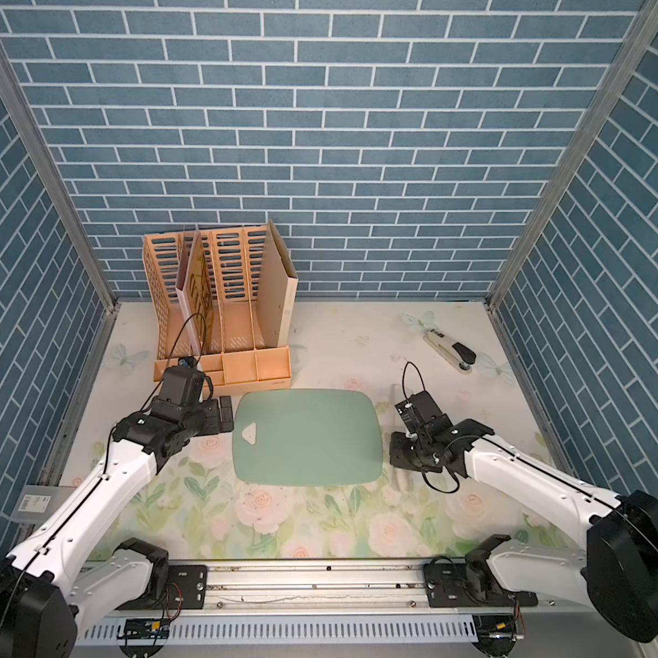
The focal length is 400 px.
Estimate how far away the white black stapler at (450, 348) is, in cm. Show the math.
Edges: (428, 330), (472, 365)
True size ≈ 14.7 cm
Apparent size = √((472 - 428)² + (365 - 330)²) = 56 px
Depth = focal length × true size / apparent size = 400 × 14.7 / 56 = 105.0 cm
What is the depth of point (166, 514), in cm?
83.9
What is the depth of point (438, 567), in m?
0.768
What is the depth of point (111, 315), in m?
1.247
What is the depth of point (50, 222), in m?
0.986
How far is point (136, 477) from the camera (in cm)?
52.1
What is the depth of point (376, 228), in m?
1.074
